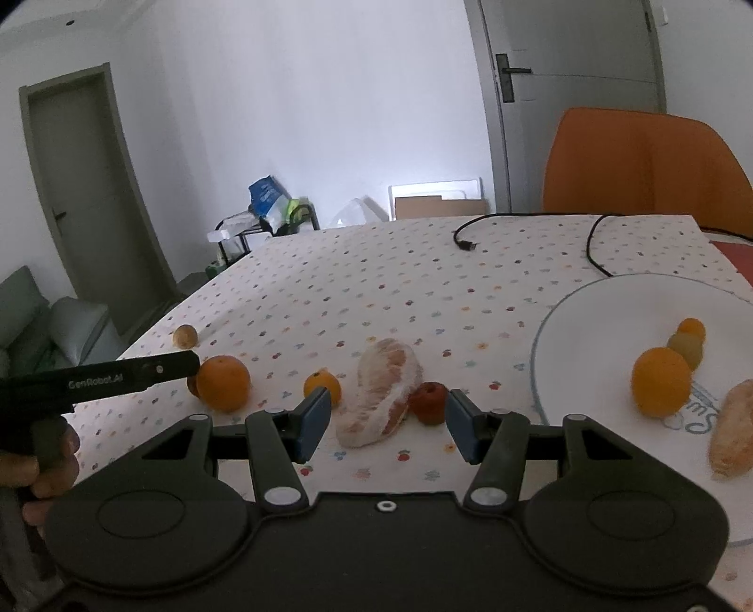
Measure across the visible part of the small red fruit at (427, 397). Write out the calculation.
Physical size ≈ 2.5 cm
Endpoints: (425, 425), (429, 382)
Apparent size = √((429 - 425)² + (425 - 382)²) = 43 px
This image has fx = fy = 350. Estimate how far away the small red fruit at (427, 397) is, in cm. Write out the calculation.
Depth = focal length × physical size / apparent size = 350 × 2.5 / 43 = 20.3 cm
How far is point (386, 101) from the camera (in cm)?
148.1
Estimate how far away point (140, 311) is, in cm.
225.2
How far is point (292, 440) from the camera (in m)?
0.093
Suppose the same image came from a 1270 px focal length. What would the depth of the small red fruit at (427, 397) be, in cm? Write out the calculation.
Depth = focal length × physical size / apparent size = 1270 × 2.5 / 43 = 73.8 cm
